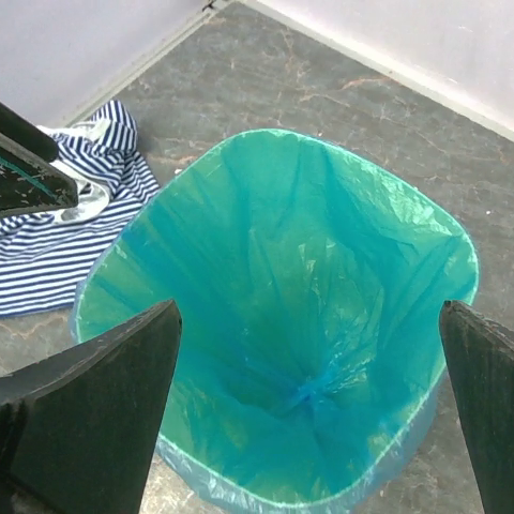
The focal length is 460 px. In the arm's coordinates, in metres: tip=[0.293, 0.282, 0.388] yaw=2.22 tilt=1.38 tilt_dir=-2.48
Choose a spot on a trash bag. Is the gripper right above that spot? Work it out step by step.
Trash bag: pixel (311, 261)
Spot straight below the gripper: (323, 426)
Offset right in the image ≈ -0.011 m
Offset up in the image ≈ 0.149 m
Image right, in the arm's axes = (cos(yaw), sin(yaw)) = (cos(2.22), sin(2.22)) = (-0.605, 0.797)
Image up, in the arm's axes = (-sin(yaw), cos(yaw)) = (-0.797, -0.605)
Move = offset right * image right + offset up * image up = -0.011 * (-0.605, 0.797) + 0.149 * (-0.797, -0.605) = (-0.112, -0.099) m
Goal = tip + move = (0.293, 0.282) + (-0.112, -0.099) = (0.181, 0.183) m
Distance to move = sqrt((-0.112)^2 + (-0.099)^2) = 0.149 m
Lined up (within 0.02 m)? 0.149 >= 0.02, so no
